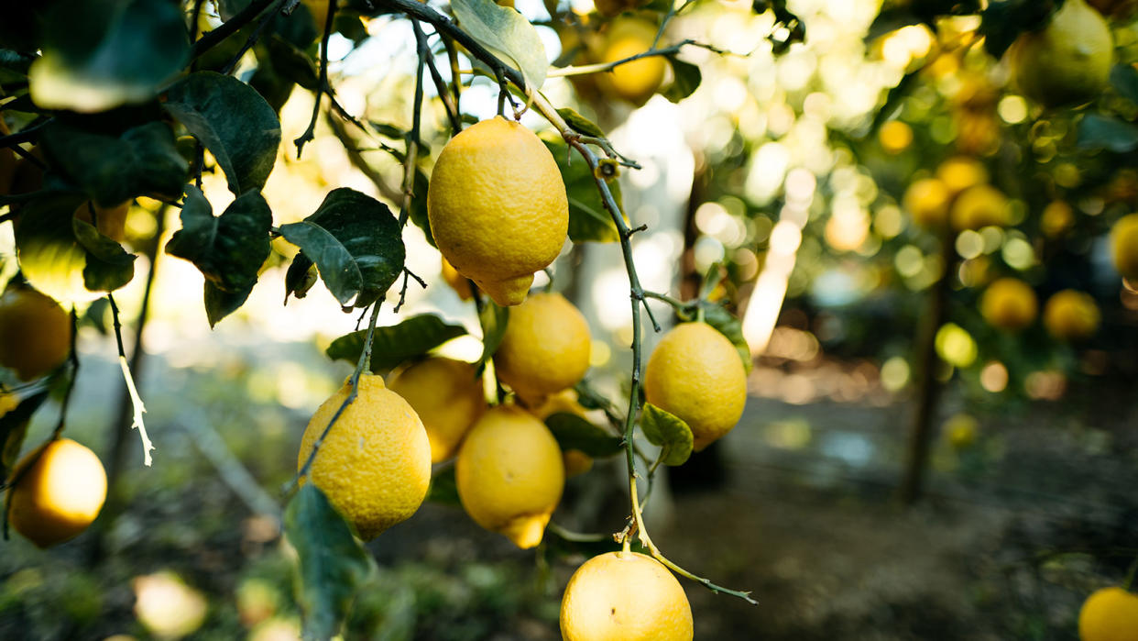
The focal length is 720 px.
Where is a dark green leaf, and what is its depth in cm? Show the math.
Position in the image: (396, 342)
Edges: (328, 355), (464, 328)
Size in pixels = sqrt((464 - 328)**2 + (355 - 328)**2) = 139 px
True size ~ 9.0 cm
Depth = focal length * true size / size in pixels = 720 * 9.0 / 139 = 46.6 cm
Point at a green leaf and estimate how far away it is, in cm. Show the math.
Position in the image: (117, 160)
Edges: (43, 145), (188, 174)
Size in pixels = sqrt((188 - 43)**2 + (174 - 145)**2) = 148 px
True size ~ 6.1 cm
Depth = focal length * true size / size in pixels = 720 * 6.1 / 148 = 29.7 cm
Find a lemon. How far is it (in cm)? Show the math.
Position in the image: (497, 207)
Edges: (486, 121), (508, 303)
Size in pixels = sqrt((508 - 486)**2 + (303 - 121)**2) = 183 px
True size ~ 9.3 cm
Depth = focal length * true size / size in pixels = 720 * 9.3 / 183 = 36.6 cm
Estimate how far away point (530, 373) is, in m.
0.472
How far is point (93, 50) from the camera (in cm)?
25.3
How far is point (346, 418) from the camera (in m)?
0.359
